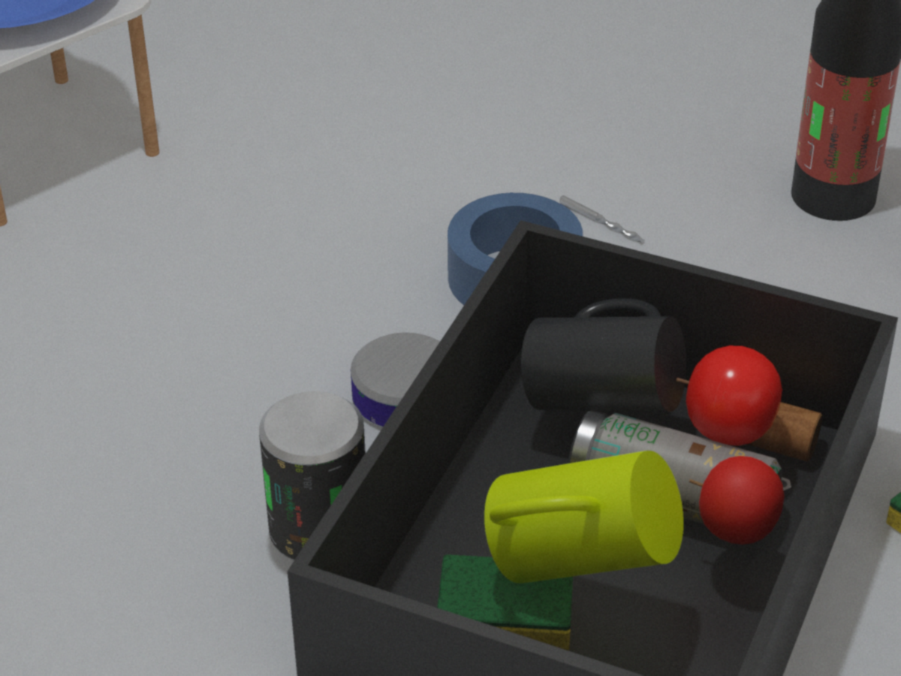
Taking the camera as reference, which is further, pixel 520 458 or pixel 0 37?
pixel 0 37

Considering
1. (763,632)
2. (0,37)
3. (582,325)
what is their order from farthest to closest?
(0,37) > (582,325) > (763,632)

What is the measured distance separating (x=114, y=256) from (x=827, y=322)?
62.2cm

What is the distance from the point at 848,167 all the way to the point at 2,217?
0.74 m

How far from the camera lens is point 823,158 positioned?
1.66 m

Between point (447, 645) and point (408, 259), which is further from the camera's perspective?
point (408, 259)

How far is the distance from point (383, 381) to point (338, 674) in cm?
28.7

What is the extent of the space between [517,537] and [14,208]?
0.67 m

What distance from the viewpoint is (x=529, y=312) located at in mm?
1552

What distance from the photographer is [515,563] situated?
1.29 metres

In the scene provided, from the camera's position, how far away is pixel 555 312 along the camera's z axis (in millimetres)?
1540

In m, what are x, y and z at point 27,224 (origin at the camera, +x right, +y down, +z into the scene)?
(-0.375, -0.101, 1.706)

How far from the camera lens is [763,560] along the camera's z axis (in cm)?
139.4

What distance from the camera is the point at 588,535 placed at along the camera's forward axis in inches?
49.44

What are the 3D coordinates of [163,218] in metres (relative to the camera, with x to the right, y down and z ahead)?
(-0.255, -0.107, 1.711)

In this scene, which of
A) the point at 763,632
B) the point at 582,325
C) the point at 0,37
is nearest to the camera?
the point at 763,632

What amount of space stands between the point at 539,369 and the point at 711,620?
0.23 metres

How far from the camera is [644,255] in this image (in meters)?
1.47

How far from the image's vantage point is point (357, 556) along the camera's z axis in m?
1.32

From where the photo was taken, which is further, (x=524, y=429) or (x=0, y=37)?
(x=0, y=37)

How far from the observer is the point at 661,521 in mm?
1271

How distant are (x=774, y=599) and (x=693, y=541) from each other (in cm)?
19.9

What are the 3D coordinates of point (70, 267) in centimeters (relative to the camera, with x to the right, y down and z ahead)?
(-32.8, -6.1, 165.9)
